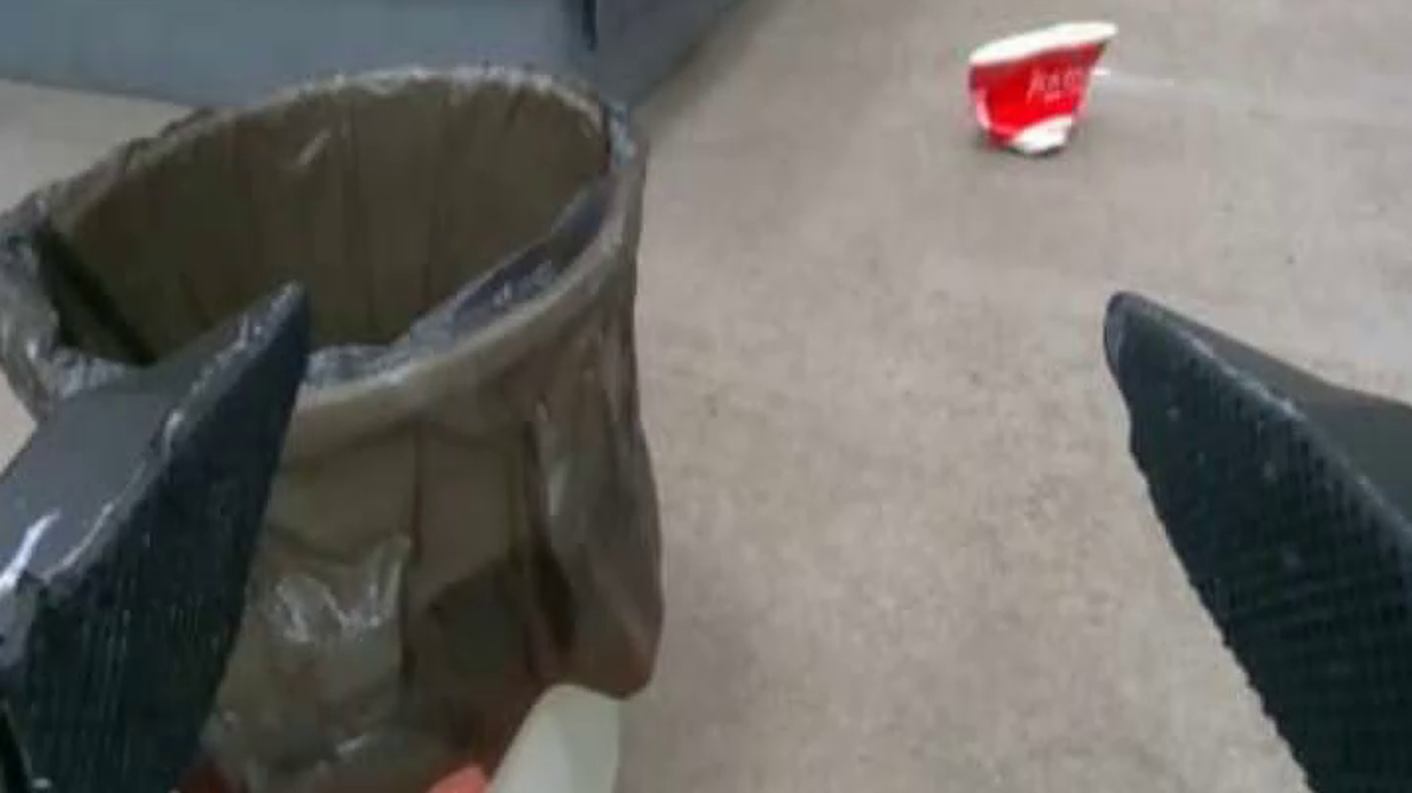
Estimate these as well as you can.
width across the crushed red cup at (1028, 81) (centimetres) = 12
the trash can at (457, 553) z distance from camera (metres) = 0.33
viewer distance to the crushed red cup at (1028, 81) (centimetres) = 94
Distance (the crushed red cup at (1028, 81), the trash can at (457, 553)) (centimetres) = 80
